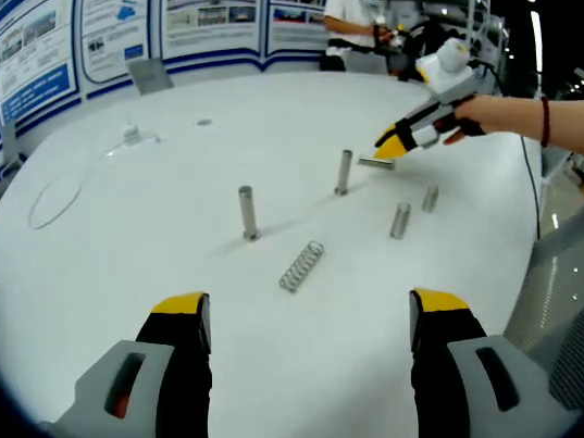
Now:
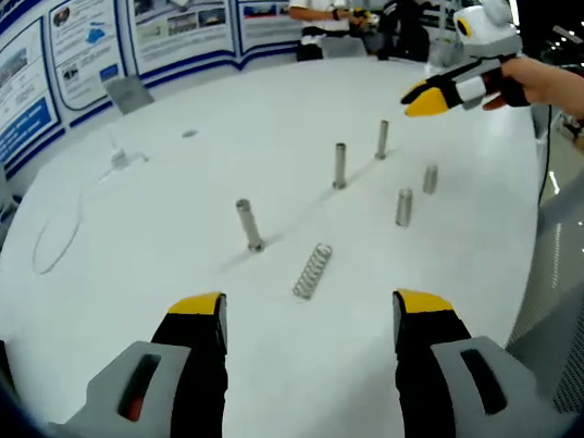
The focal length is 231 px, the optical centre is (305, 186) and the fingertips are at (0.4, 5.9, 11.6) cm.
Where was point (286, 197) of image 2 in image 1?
[287, 194]
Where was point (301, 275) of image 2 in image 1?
[289, 268]
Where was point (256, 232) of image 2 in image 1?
[253, 221]
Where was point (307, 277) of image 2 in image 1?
[295, 271]
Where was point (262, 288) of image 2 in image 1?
[251, 276]
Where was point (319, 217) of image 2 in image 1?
[316, 218]
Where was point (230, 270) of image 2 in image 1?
[223, 255]
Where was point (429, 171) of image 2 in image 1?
[429, 191]
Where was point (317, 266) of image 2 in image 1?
[306, 262]
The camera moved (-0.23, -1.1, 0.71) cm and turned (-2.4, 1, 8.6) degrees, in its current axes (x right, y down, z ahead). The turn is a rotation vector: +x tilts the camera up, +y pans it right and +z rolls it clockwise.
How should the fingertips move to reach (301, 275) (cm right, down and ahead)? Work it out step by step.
Match in image 1: (289, 268)
Lens distortion: small
Corrected for the turn = (289, 268) rotated by (2.4, -1, -8.6) degrees = (297, 259)
Shift in y = 259 − 275 = -16 px
Pixels from centre = 259 − 186 = 73 px
Depth = (focal length × move down − pixels from centre × move ahead) / shift = (231 × (-1.1) − 73 × 0.71) / (-16) = (-254.1 − 51.83) / (-16) = -305.93 / (-16) = 19.1 cm
Right of the camera ≈ -0.3 cm
Down from the camera ≈ 7.8 cm
Offset = (right, down, depth) − fingertips = (-0.3, 7.8, 19.1) − (0.4, 5.9, 11.6) = (-0.7, 1.9, 7.5) cm
Between the fingers? no
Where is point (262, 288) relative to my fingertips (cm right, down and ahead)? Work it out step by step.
Match in image 1: (251, 276)
Lens distortion: too large to triangulate
Depth ≈ 18.1 cm
Right of the camera ≈ -3.6 cm
Down from the camera ≈ 8.7 cm
Offset = (right, down, depth) − fingertips = (-3.6, 8.7, 18.1) − (0.4, 5.9, 11.6) = (-4.0, 2.8, 6.5) cm
Between the fingers? no
